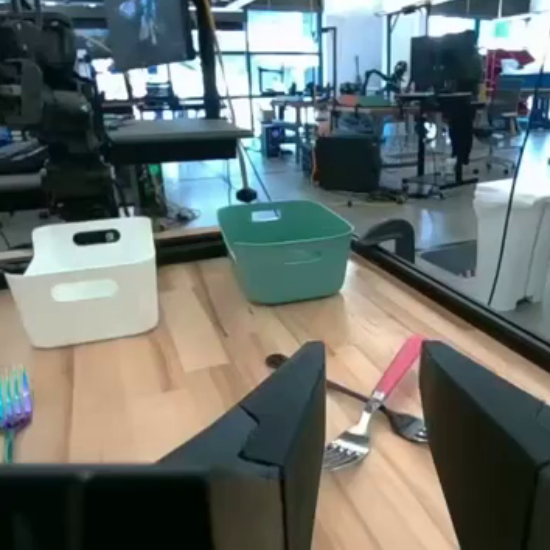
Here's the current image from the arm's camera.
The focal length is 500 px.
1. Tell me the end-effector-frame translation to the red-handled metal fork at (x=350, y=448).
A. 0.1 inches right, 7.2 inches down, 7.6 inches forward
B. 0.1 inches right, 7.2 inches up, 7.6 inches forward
A.
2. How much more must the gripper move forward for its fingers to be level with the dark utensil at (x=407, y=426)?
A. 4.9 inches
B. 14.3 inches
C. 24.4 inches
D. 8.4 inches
D.
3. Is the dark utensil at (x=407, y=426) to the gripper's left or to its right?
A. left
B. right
B.
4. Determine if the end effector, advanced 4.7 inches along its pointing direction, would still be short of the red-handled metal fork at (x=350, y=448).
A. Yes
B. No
A.
